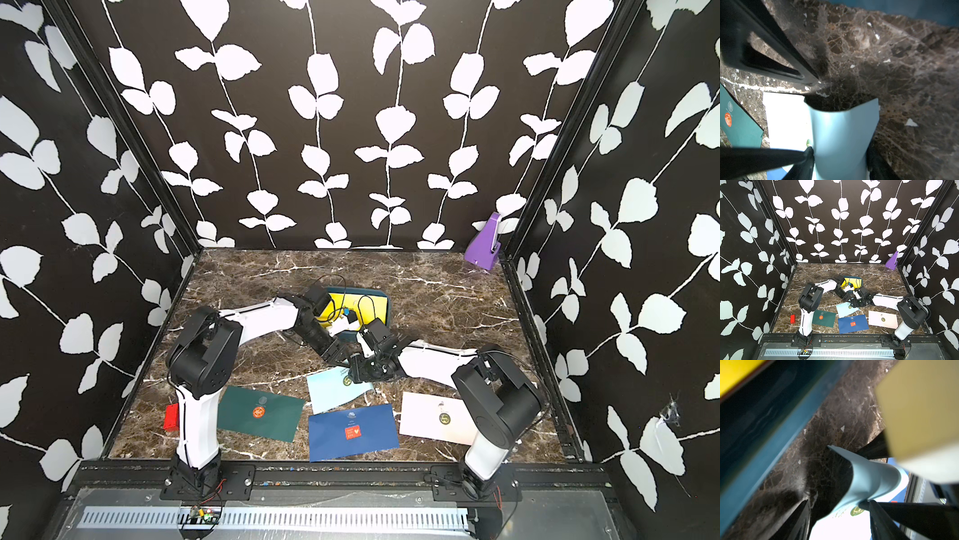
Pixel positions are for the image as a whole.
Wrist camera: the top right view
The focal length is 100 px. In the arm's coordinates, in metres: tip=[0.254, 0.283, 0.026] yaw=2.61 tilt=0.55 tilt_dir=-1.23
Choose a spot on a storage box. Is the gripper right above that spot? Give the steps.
Storage box: at (930, 9)
Spot straight below the gripper: (846, 141)
Gap right in the image ~ 0.061 m
Gap up in the image ~ 0.105 m
Image right, in the arm's axes = (cos(yaw), sin(yaw)) = (cos(2.61), sin(2.61)) = (-0.862, 0.507)
Image up, in the arm's axes = (-sin(yaw), cos(yaw)) = (-0.507, -0.862)
Move = gap right * image right + gap up * image up = 0.061 * (-0.862, 0.507) + 0.105 * (-0.507, -0.862) = (-0.106, -0.060) m
Goal = tip + move = (0.254, 0.283) + (-0.106, -0.060) = (0.148, 0.223) m
Distance to move = sqrt((-0.106)**2 + (-0.060)**2) = 0.122 m
Lined up (within 0.02 m)? 0.122 >= 0.02, so no
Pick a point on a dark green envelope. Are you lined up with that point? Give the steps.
Dark green envelope: at (736, 121)
Spot straight below the gripper: (846, 141)
Gap right in the image ~ -0.244 m
Gap up in the image ~ -0.021 m (measured in the arm's xy plane; from this camera angle, the point appears above the landing spot)
Image right, in the arm's axes = (cos(yaw), sin(yaw)) = (cos(2.61), sin(2.61)) = (-0.862, 0.507)
Image up, in the arm's axes = (-sin(yaw), cos(yaw)) = (-0.507, -0.862)
Move = gap right * image right + gap up * image up = -0.244 * (-0.862, 0.507) + (-0.021) * (-0.507, -0.862) = (0.221, -0.106) m
Goal = tip + move = (0.254, 0.283) + (0.221, -0.106) = (0.475, 0.177) m
Distance to move = sqrt(0.221**2 + (-0.106)**2) = 0.245 m
Lined up (within 0.02 m)? 0.245 >= 0.02, so no
